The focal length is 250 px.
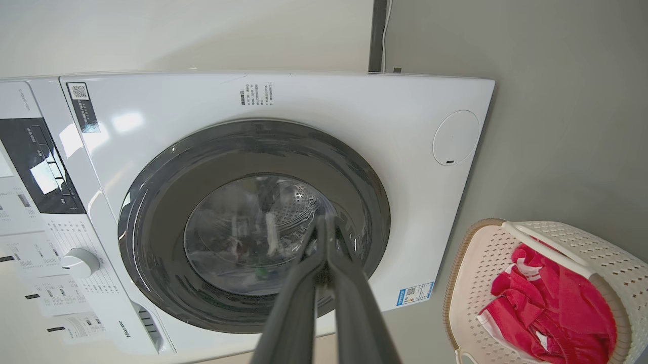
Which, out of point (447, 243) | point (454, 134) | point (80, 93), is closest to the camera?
point (80, 93)

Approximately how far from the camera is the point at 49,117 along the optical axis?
294mm

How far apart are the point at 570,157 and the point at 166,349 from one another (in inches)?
33.91

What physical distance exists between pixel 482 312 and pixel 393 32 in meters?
0.81

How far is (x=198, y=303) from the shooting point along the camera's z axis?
0.48m

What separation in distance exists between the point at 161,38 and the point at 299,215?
531 mm

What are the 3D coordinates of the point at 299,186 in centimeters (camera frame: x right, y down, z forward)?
(-4.3, -2.9, 45.9)

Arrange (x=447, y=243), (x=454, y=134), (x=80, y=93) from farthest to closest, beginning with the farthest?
(x=447, y=243) > (x=454, y=134) > (x=80, y=93)

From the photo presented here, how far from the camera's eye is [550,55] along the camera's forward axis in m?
0.35

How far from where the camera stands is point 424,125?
42.7cm

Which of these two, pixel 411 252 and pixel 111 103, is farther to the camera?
pixel 411 252

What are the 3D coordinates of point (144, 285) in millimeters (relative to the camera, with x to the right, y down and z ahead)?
(-311, 146, 422)

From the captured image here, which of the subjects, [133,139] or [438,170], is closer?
[133,139]

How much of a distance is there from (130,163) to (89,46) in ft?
1.43

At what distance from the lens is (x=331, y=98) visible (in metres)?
0.38

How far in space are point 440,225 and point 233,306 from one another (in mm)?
490

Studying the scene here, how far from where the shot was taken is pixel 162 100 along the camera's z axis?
0.33 meters

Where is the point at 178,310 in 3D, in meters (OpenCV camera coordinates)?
(-0.276, 0.208, 0.468)

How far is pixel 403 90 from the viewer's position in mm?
392

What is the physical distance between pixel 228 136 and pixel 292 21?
0.49 meters

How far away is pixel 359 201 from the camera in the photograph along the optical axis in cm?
45.0

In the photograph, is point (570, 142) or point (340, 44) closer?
point (570, 142)

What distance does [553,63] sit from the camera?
1.154 feet
